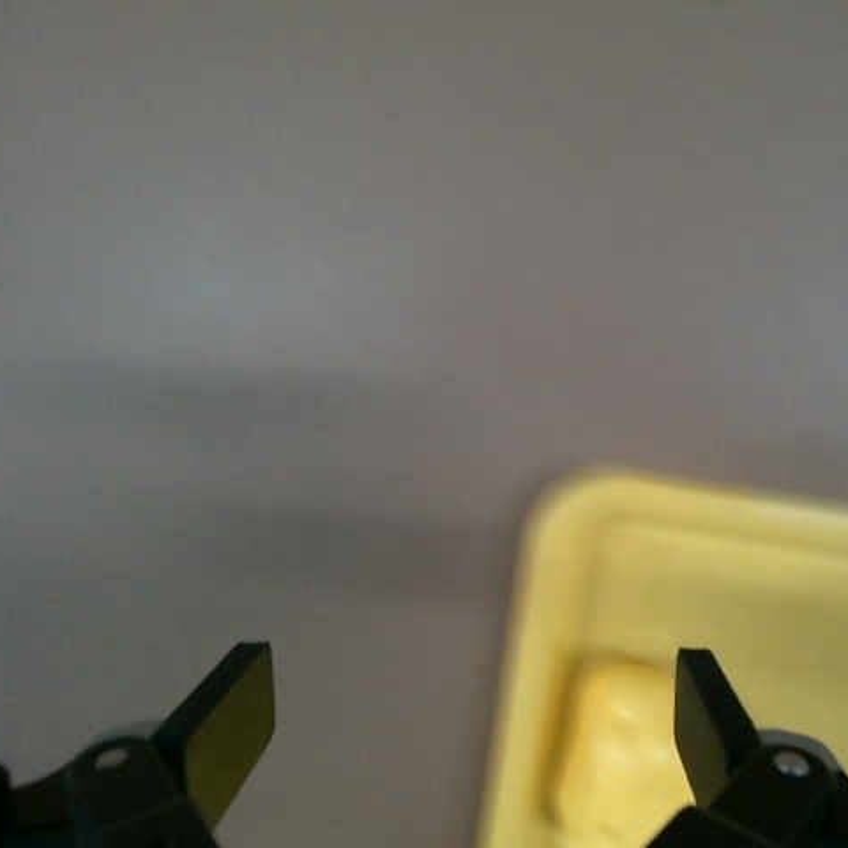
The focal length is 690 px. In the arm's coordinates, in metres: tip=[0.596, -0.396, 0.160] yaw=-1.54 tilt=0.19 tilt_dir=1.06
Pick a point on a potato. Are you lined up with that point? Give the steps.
Potato: at (610, 764)
Spot straight below the gripper: (546, 573)
Offset right in the image ≈ 0.027 m
Offset up in the image ≈ -0.075 m
Image right, in the arm's axes = (cos(yaw), sin(yaw)) = (cos(-1.54), sin(-1.54)) = (0.031, -1.000)
Image up, in the arm's axes = (-sin(yaw), cos(yaw)) = (1.000, 0.031)
Move = offset right × image right + offset up × image up = 0.027 × (0.031, -1.000) + (-0.075) × (1.000, 0.031) = (-0.074, -0.029) m
Target = tip + move = (0.596, -0.396) + (-0.074, -0.029) = (0.522, -0.425) m
Distance to move = √((-0.074)² + (-0.029)²) = 0.079 m
Lined up (within 0.02 m)? 0.079 ≥ 0.02, so no
